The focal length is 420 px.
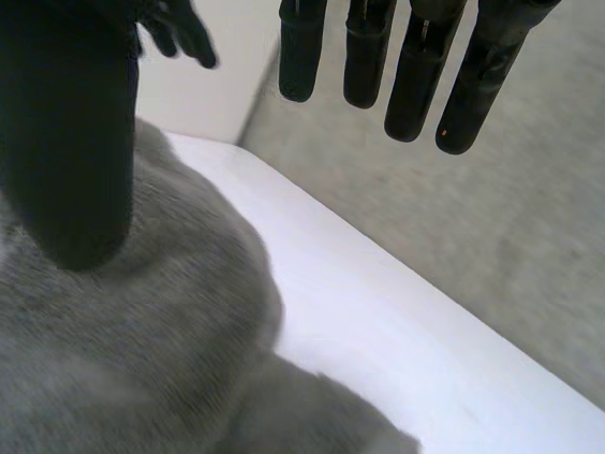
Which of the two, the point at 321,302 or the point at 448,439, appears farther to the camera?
the point at 321,302

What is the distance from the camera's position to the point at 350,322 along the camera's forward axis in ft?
1.490

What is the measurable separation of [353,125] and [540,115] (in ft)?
1.014

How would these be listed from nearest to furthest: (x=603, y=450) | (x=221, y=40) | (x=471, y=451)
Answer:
(x=471, y=451)
(x=603, y=450)
(x=221, y=40)

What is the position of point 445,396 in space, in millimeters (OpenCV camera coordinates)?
(136, 162, 409)

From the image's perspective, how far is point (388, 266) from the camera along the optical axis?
67.7 cm

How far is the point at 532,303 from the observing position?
60.6cm

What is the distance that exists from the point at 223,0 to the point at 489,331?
703 millimetres

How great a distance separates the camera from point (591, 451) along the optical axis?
1.461ft

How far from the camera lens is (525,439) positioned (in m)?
0.407

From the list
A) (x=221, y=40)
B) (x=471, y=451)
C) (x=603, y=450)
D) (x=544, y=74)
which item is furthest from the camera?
(x=221, y=40)

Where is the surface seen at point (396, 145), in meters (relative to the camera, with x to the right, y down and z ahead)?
(0.162, -0.141, 0.732)

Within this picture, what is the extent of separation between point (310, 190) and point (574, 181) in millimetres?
447

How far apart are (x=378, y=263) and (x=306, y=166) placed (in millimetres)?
284

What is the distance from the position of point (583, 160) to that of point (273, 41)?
0.610 metres

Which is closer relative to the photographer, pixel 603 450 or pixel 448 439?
pixel 448 439

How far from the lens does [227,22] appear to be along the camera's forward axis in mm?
770

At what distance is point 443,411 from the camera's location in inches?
15.16

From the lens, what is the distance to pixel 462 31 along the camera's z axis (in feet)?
2.156

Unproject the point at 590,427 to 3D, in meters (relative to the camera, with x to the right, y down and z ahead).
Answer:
(0.329, 0.229, 0.493)

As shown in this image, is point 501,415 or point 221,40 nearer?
point 501,415

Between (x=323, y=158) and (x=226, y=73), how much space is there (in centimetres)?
25.8

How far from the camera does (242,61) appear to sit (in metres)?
0.844
